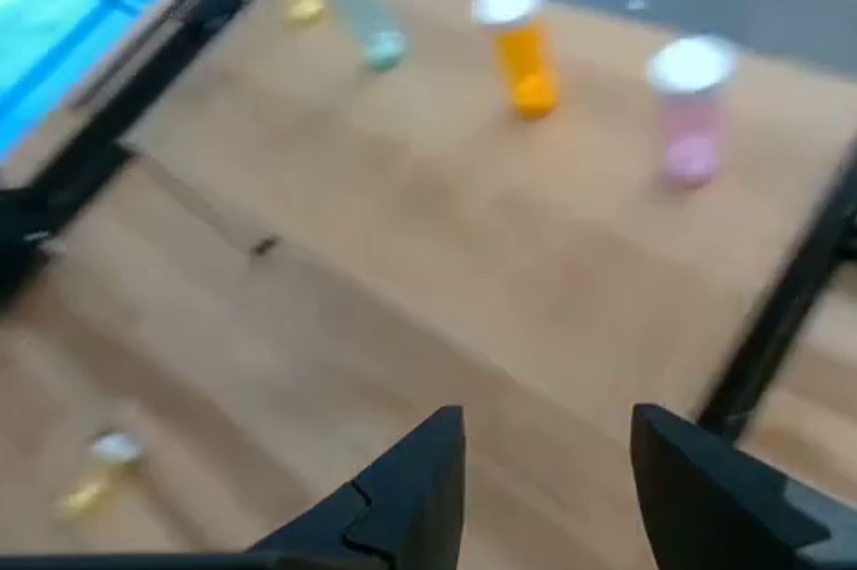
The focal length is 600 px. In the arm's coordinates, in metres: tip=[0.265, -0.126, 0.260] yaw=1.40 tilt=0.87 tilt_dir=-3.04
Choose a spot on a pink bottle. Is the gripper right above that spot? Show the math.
Pink bottle: pixel (688, 109)
Going straight down, the gripper lands at: (661, 560)
Gap right in the image ≈ 0.039 m
Gap up in the image ≈ 0.143 m
Image right, in the arm's axes = (cos(yaw), sin(yaw)) = (cos(1.40), sin(1.40)) = (0.170, 0.985)
Image up, in the arm's axes = (-sin(yaw), cos(yaw)) = (-0.985, 0.170)
Move = gap right · image right + gap up · image up = 0.039 · (0.170, 0.985) + 0.143 · (-0.985, 0.170) = (-0.134, 0.063) m
Target = tip + move = (0.265, -0.126) + (-0.134, 0.063) = (0.131, -0.063) m
Length of the move = √((-0.134)² + 0.063²) = 0.148 m
Lined up (within 0.02 m)? 0.148 ≥ 0.02, so no
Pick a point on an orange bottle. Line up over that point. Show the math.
Orange bottle: pixel (528, 65)
Going straight down, the gripper lands at: (661, 560)
Gap right in the image ≈ -0.025 m
Gap up in the image ≈ 0.199 m
Image right, in the arm's axes = (cos(yaw), sin(yaw)) = (cos(1.40), sin(1.40)) = (0.170, 0.985)
Image up, in the arm's axes = (-sin(yaw), cos(yaw)) = (-0.985, 0.170)
Move = gap right · image right + gap up · image up = -0.025 · (0.170, 0.985) + 0.199 · (-0.985, 0.170) = (-0.200, 0.009) m
Target = tip + move = (0.265, -0.126) + (-0.200, 0.009) = (0.065, -0.117) m
Length of the move = √((-0.200)² + 0.009²) = 0.200 m
Lined up already (within 0.02 m)? 0.200 ≥ 0.02, so no
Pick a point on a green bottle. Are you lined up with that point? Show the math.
Green bottle: pixel (374, 39)
Going straight down, the gripper lands at: (661, 560)
Gap right in the image ≈ -0.123 m
Gap up in the image ≈ 0.276 m
Image right, in the arm's axes = (cos(yaw), sin(yaw)) = (cos(1.40), sin(1.40)) = (0.170, 0.985)
Image up, in the arm's axes = (-sin(yaw), cos(yaw)) = (-0.985, 0.170)
Move = gap right · image right + gap up · image up = -0.123 · (0.170, 0.985) + 0.276 · (-0.985, 0.170) = (-0.293, -0.074) m
Target = tip + move = (0.265, -0.126) + (-0.293, -0.074) = (-0.028, -0.200) m
Length of the move = √((-0.293)² + (-0.074)²) = 0.302 m
Lined up (within 0.02 m)? 0.302 ≥ 0.02, so no
